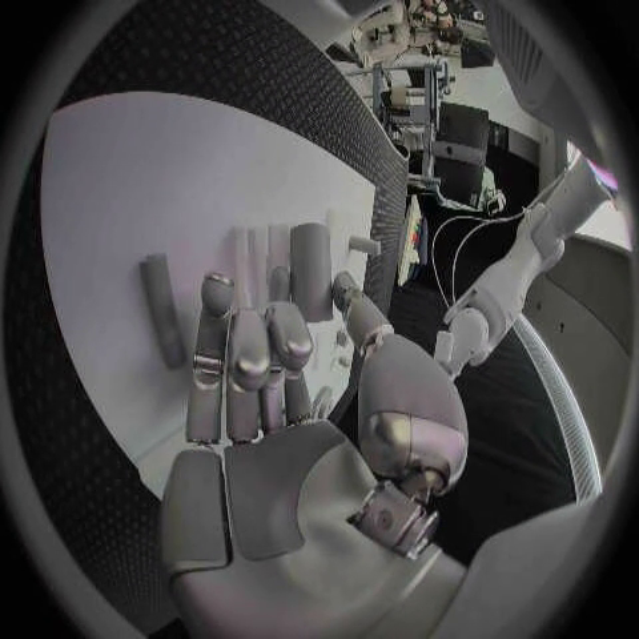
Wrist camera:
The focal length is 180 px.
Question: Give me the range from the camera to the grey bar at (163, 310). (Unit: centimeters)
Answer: ~7.3 cm.

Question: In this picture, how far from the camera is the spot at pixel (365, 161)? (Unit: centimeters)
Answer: ~24.2 cm.

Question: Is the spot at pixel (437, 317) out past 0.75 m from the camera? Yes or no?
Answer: Yes.

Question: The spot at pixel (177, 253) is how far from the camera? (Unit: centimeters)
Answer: ~8.4 cm.

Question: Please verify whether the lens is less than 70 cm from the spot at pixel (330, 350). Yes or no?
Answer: Yes.

